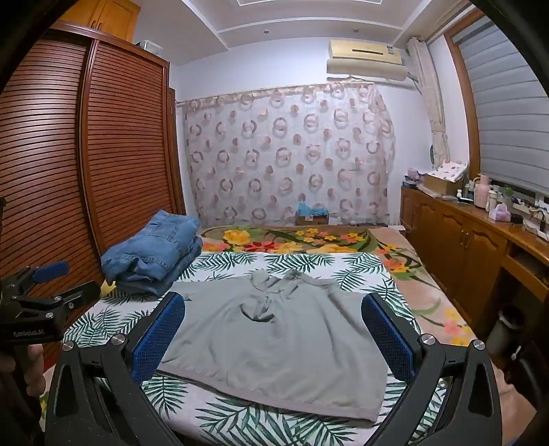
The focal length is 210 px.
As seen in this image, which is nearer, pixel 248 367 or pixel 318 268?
pixel 248 367

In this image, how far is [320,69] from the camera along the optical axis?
168.3cm

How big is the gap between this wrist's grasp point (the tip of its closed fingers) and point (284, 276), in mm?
333

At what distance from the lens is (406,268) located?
34.09 inches

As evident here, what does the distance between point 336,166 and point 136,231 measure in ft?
5.998

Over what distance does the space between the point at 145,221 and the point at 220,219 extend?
129.8cm

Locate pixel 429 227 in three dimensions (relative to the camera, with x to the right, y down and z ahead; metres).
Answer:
(1.297, -0.066, 1.438)

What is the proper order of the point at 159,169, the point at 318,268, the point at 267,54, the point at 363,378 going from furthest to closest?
the point at 267,54, the point at 159,169, the point at 318,268, the point at 363,378

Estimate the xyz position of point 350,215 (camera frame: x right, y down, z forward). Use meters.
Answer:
(0.796, -0.202, 2.105)

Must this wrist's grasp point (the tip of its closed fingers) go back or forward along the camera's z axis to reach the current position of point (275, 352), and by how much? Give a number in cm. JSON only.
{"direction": "forward", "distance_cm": 13.3}

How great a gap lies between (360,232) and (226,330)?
4.311 ft

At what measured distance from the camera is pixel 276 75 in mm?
1786

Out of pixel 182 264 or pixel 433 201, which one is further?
pixel 433 201

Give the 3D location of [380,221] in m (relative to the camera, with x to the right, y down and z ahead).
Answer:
(1.123, -0.148, 2.048)

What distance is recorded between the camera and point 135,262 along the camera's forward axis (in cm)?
39.9

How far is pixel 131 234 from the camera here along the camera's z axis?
3.222 feet

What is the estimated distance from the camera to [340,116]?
1822 mm

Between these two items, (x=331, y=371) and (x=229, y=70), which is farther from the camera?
(x=229, y=70)

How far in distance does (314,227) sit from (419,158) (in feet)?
4.858

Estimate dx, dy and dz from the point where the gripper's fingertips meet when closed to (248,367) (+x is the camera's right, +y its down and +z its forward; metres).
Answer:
(-0.033, 0.135, 0.111)

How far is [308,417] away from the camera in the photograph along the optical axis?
0.166m

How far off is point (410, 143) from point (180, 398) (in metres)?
2.485

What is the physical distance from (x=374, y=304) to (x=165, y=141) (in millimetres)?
1528

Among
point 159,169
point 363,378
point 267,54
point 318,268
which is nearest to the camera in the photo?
point 363,378

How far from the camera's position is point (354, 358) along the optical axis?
0.235m

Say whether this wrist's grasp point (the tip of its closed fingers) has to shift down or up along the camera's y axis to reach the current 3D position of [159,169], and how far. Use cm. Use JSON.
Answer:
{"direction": "up", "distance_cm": 46.7}

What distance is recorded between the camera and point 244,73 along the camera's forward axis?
1825 mm
